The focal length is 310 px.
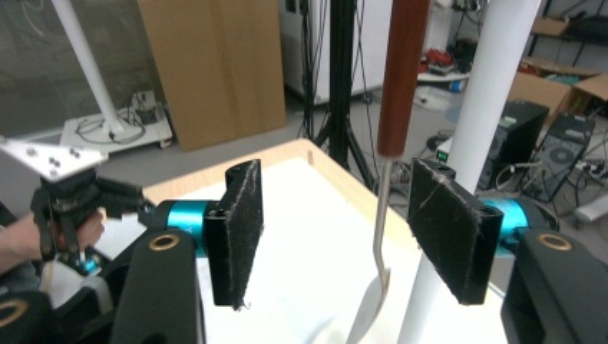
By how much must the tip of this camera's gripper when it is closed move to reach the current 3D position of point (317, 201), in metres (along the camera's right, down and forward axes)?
(0.017, 0.053, 0.507)

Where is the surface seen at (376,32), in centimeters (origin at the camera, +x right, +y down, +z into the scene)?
(51.6, -99.6, 222.6)

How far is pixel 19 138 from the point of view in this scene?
218.1cm

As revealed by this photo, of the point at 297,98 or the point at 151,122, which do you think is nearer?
the point at 151,122

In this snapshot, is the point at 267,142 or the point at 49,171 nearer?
the point at 49,171

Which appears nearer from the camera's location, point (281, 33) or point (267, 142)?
point (267, 142)

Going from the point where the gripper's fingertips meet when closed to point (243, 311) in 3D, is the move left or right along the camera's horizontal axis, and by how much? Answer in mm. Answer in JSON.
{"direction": "left", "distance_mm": 95}

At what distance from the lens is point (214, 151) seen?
1.991m

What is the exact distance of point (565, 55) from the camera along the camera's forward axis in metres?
2.447

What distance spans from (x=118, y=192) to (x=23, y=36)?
2339 mm

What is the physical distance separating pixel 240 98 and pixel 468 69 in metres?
2.032

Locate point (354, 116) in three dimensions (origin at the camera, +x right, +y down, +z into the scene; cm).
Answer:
(38.8, -41.7, 239.6)

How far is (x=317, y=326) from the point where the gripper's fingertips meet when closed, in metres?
0.362

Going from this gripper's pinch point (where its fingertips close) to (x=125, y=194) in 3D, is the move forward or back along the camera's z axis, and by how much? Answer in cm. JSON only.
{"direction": "forward", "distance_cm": 27.8}

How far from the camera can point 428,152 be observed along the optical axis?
6.366 ft

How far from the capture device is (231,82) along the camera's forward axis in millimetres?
1910

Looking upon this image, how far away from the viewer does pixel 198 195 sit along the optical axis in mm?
649

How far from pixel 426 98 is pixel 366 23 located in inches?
32.03

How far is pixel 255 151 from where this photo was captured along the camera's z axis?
1977 mm

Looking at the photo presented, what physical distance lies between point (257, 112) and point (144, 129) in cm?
76.6

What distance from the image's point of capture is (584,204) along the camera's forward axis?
149.6 cm

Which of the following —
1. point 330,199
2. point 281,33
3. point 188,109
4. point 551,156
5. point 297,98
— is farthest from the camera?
point 297,98

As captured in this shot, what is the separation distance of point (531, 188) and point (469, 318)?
141.0 centimetres

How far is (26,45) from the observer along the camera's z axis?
1.962 metres

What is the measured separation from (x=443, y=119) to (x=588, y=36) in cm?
115.1

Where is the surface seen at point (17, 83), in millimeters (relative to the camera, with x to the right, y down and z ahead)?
(-1882, -574, 2036)

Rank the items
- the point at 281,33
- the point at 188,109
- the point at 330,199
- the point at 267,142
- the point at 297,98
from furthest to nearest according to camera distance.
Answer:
1. the point at 297,98
2. the point at 281,33
3. the point at 267,142
4. the point at 188,109
5. the point at 330,199
